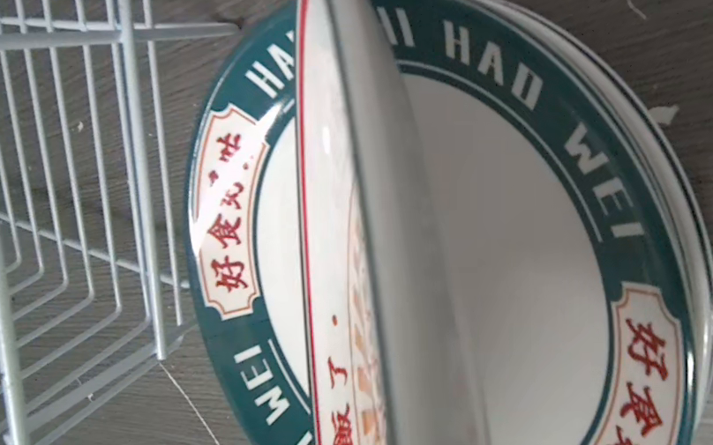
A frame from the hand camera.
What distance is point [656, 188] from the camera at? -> Its depth is about 0.13m.
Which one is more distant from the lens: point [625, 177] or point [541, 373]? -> That would be point [541, 373].
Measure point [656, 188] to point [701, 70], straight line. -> It's about 0.05m.
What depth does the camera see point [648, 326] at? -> Estimated at 0.13m.
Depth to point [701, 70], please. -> Roughly 0.15m.
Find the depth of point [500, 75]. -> It's 0.14m away.
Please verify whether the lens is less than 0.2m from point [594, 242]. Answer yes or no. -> yes
